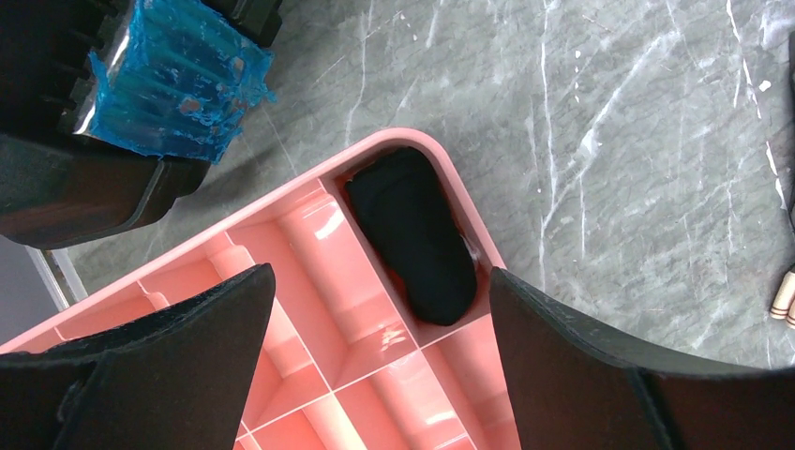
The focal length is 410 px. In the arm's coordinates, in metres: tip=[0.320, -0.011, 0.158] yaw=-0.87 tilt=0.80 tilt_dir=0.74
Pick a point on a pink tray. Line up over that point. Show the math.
Pink tray: pixel (352, 394)
Where the gripper would land: (392, 244)
Gap right in the image ≈ -0.027 m
Gap up in the image ≈ -0.103 m
Image right, in the arm's axes = (cos(yaw), sin(yaw)) = (cos(-0.87), sin(-0.87)) = (0.645, -0.764)
Image up, in the arm's axes = (-sin(yaw), cos(yaw)) = (0.764, 0.645)
Move = gap right · image right + gap up · image up = -0.027 · (0.645, -0.764) + (-0.103) · (0.764, 0.645) = (-0.096, -0.046) m
Goal = tip + move = (0.320, -0.011) + (-0.096, -0.046) = (0.224, -0.057) m
Distance to move = √((-0.096)² + (-0.046)²) = 0.106 m
Lined up before the move (within 0.02 m)? 0.106 ≥ 0.02, so no
